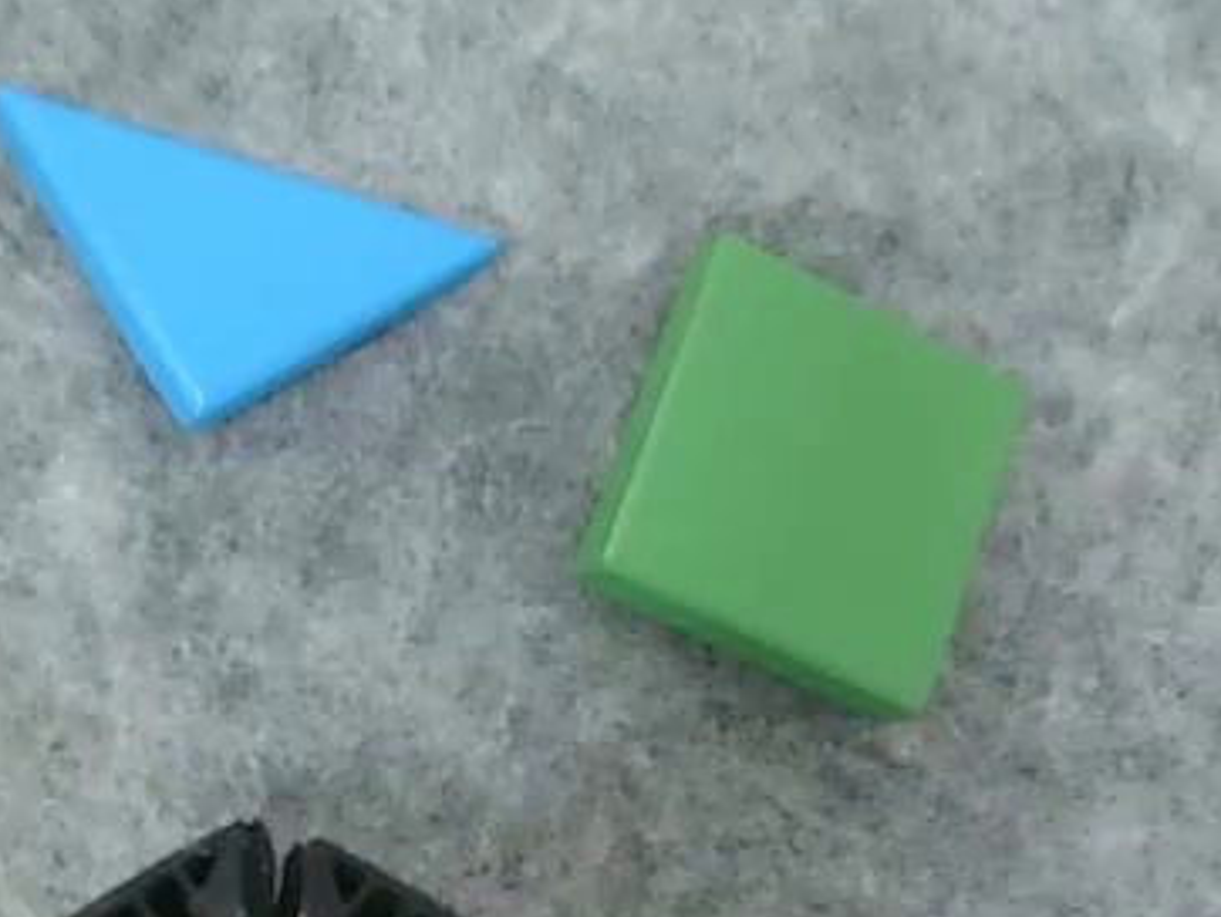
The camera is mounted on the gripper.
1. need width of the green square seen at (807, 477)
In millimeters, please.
36
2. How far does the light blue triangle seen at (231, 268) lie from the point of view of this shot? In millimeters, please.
135
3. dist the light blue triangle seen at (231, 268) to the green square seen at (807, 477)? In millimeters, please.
57
